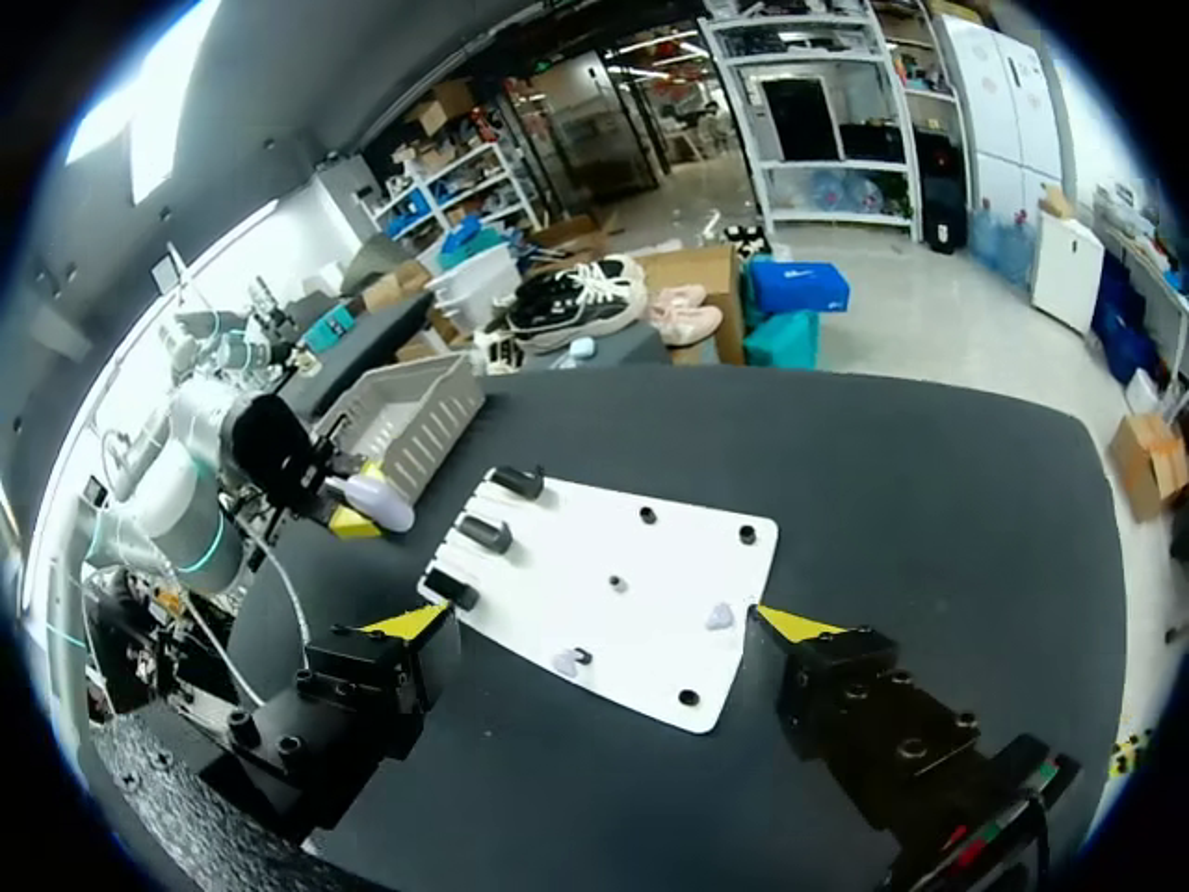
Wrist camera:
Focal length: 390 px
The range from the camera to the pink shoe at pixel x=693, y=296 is 0.929 m.
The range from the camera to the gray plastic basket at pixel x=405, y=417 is 0.625 m.
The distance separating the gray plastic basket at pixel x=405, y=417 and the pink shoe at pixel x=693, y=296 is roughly 0.746 m.
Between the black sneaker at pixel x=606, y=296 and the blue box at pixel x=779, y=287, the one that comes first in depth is the black sneaker.
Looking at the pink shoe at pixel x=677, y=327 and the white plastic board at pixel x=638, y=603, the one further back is the pink shoe.
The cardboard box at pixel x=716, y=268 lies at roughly 1.066 m from the camera.
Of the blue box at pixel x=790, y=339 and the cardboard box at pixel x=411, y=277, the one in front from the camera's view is the blue box.
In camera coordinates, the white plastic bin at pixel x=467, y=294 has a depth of 1.586 m.
